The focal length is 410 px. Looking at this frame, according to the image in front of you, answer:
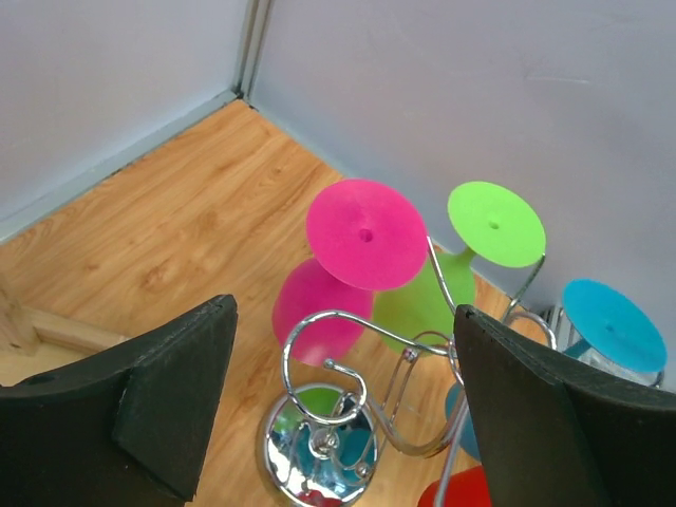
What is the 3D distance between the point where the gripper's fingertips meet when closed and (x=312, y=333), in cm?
18.1

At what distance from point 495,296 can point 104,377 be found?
73.3cm

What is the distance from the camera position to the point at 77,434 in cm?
6.3

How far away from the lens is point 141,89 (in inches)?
22.60

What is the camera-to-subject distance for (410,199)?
0.784 meters

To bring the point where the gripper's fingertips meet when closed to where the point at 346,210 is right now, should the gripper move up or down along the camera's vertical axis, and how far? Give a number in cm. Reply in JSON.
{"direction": "up", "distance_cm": 4.6}

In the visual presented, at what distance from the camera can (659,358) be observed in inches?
10.30

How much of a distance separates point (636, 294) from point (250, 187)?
661 millimetres

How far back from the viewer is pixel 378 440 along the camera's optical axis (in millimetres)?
521

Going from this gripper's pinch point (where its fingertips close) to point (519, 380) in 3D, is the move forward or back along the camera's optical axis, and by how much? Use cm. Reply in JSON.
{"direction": "back", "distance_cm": 5.6}

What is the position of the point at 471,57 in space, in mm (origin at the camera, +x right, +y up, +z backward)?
(179, 281, -576)

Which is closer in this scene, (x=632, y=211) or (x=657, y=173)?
(x=657, y=173)

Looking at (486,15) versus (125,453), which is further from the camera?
(486,15)

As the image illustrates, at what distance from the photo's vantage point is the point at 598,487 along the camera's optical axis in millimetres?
66

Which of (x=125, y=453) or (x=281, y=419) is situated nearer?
(x=125, y=453)

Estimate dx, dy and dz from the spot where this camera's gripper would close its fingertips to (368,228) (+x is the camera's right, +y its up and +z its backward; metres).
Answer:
(0.015, 0.036, -0.100)

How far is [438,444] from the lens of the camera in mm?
267

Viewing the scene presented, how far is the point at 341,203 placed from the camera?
0.820 feet

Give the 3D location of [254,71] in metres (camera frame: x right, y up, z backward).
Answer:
(-0.167, 0.344, -0.759)

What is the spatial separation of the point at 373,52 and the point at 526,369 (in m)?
0.649

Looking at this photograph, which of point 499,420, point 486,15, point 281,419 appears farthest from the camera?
point 486,15

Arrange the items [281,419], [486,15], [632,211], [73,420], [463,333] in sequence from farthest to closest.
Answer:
1. [632,211]
2. [486,15]
3. [281,419]
4. [463,333]
5. [73,420]

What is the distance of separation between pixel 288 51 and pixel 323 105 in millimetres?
106

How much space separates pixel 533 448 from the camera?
0.281ft

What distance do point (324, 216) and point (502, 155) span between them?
495 mm

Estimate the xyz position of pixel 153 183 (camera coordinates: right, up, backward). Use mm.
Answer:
(-278, 108, -598)

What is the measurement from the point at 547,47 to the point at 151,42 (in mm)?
515
